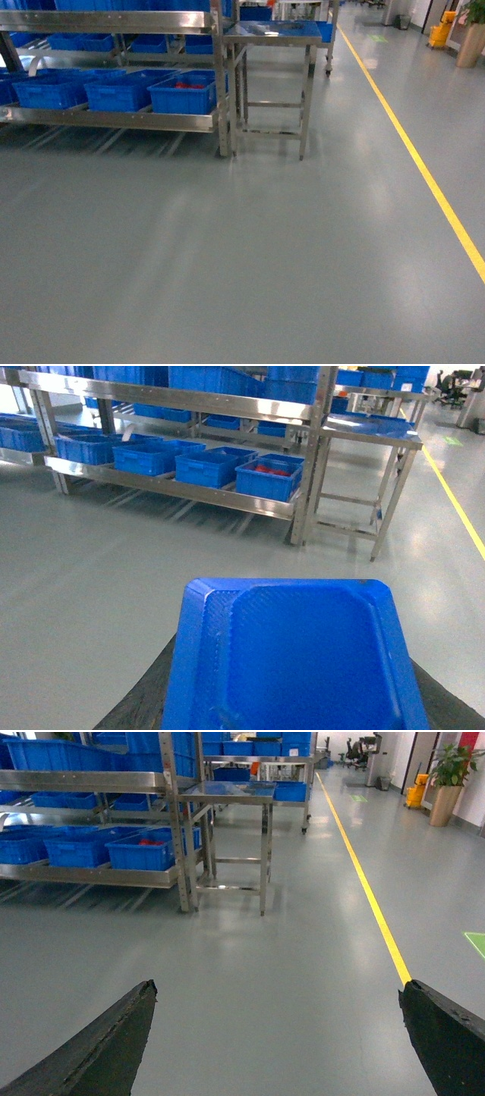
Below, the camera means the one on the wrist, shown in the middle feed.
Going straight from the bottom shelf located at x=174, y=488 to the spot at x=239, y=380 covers 78.3 centimeters.
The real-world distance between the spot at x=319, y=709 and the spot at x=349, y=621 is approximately 1.9 centimeters.
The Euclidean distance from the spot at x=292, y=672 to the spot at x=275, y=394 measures 218.4 centimeters.
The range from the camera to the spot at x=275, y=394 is 196.2 centimeters.
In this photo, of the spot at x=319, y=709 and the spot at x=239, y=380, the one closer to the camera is the spot at x=319, y=709.
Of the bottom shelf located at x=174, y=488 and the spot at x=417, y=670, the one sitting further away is the bottom shelf located at x=174, y=488.
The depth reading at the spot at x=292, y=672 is 6.3 centimeters.
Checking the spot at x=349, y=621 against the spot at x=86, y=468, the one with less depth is the spot at x=349, y=621.
